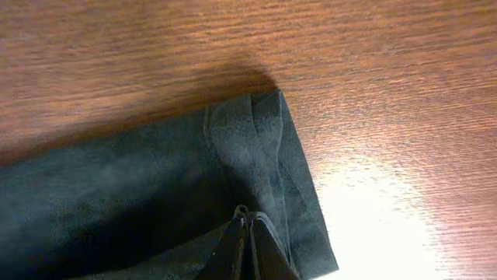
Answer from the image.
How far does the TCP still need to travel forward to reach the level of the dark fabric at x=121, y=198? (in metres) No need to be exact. 0.06 metres
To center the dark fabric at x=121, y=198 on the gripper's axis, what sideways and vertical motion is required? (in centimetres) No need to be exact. left by 8 centimetres, down by 3 centimetres
